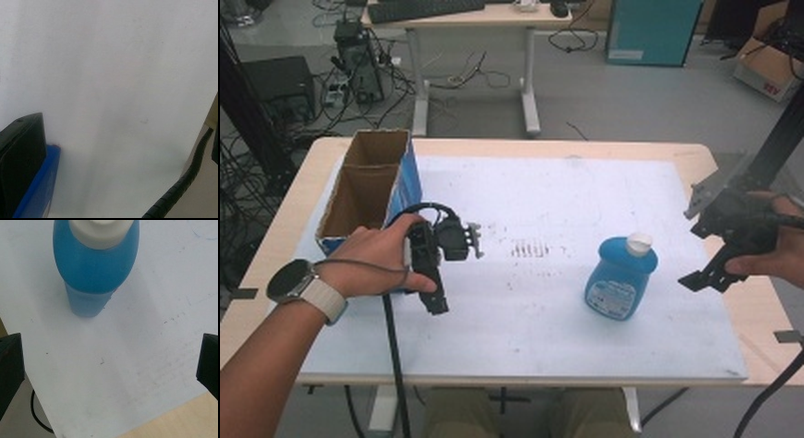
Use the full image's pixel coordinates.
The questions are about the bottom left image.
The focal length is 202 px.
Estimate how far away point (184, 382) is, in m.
0.285
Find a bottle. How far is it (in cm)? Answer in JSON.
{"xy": [94, 265], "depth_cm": 11.2}
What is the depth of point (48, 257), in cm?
28.0
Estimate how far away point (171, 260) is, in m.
0.289
